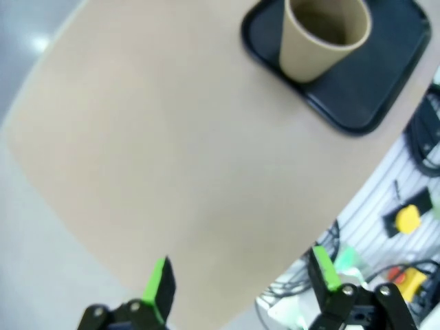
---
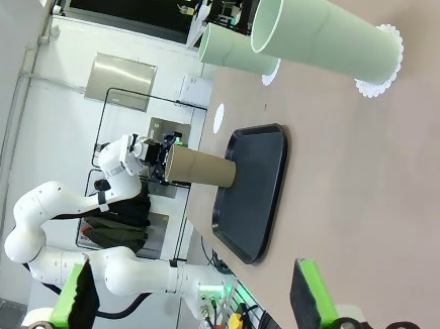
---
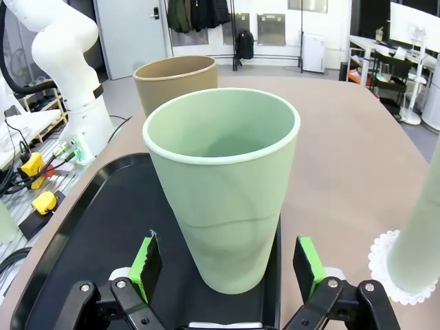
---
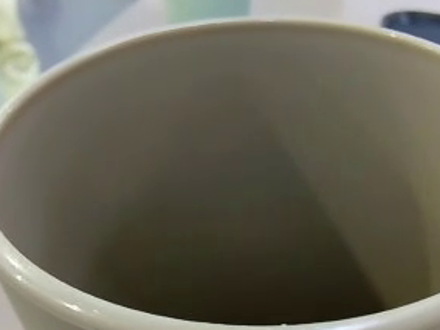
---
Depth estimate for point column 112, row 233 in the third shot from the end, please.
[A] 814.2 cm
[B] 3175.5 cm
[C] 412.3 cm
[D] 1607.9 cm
[C]
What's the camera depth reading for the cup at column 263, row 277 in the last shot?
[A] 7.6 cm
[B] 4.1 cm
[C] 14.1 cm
[C]
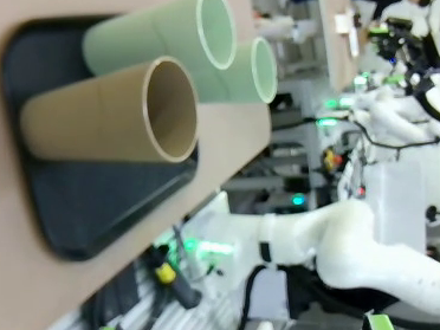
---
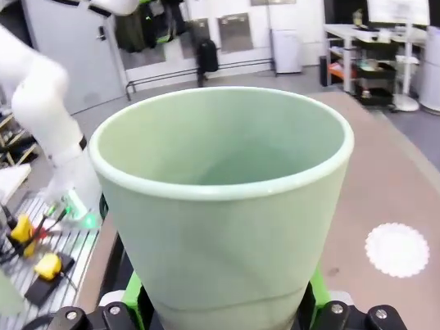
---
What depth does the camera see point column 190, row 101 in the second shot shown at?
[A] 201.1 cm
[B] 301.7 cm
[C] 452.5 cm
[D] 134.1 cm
[C]
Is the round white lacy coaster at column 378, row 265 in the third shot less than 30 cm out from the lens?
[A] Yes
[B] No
[A]
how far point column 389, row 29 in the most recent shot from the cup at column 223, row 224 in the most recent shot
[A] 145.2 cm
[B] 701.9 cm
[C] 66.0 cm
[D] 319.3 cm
[D]
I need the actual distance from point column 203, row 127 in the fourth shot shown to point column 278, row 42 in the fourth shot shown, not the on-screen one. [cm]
2.4 cm
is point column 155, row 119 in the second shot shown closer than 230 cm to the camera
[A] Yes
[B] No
[B]
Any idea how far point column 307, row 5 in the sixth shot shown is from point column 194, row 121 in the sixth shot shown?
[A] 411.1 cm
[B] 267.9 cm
[A]
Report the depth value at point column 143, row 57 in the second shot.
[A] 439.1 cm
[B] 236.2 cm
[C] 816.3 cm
[A]
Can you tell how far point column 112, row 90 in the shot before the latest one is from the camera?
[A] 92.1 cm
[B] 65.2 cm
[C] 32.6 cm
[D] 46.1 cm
[C]
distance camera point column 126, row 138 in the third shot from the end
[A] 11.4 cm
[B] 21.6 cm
[A]
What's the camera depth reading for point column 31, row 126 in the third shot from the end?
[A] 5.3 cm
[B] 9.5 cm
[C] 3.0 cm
[B]
